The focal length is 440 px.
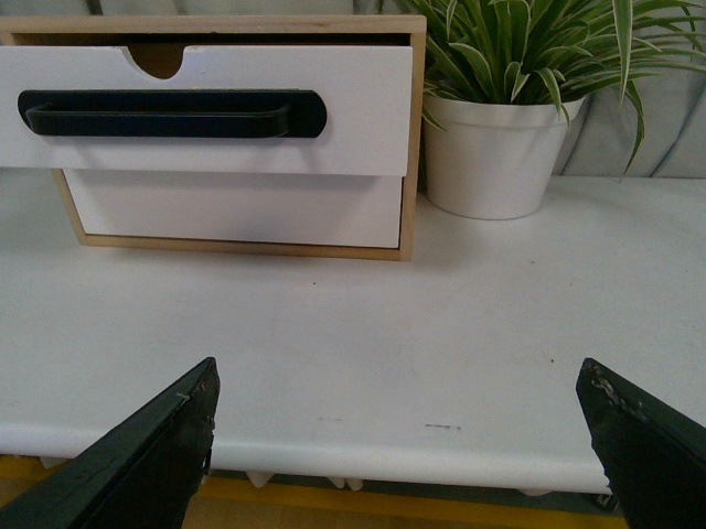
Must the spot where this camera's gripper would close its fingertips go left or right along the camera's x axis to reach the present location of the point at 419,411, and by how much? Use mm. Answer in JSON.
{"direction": "right", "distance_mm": 33}

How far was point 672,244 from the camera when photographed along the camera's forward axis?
0.454 m

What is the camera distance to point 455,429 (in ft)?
0.853

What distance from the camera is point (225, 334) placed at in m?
0.339

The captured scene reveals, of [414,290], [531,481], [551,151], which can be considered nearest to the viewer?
[531,481]

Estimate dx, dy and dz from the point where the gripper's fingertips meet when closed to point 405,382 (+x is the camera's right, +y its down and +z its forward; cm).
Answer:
(2.7, 5.3, 19.2)

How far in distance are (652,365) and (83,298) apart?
0.455 meters

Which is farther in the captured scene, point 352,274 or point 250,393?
point 352,274

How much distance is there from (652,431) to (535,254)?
38.7 cm

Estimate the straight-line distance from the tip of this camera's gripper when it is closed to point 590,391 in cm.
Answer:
4.4

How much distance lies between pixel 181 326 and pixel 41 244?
247 millimetres

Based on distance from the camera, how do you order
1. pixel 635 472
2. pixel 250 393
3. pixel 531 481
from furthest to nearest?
pixel 250 393
pixel 531 481
pixel 635 472

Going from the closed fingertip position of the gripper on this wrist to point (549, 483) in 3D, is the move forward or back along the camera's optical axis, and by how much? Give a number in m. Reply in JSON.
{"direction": "forward", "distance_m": 0.138}

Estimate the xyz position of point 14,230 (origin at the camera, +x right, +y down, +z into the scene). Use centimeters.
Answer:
(-38.9, -4.5, 49.9)

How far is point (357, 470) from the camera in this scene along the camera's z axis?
24.6cm

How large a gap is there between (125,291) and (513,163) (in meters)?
0.400

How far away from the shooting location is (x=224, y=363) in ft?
1.021

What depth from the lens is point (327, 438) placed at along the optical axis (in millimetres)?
256

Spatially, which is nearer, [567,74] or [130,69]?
[130,69]

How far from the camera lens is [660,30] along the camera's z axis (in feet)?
1.489

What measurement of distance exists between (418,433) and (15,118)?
35.1cm

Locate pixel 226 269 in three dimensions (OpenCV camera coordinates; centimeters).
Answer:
(-12.1, 0.0, 41.9)

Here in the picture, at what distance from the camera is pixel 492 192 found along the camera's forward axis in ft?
1.584

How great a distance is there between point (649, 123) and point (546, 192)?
157 mm

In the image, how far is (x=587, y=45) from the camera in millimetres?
397

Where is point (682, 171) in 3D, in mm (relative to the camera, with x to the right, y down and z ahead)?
(458, -137, 606)

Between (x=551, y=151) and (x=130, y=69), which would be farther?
(x=551, y=151)
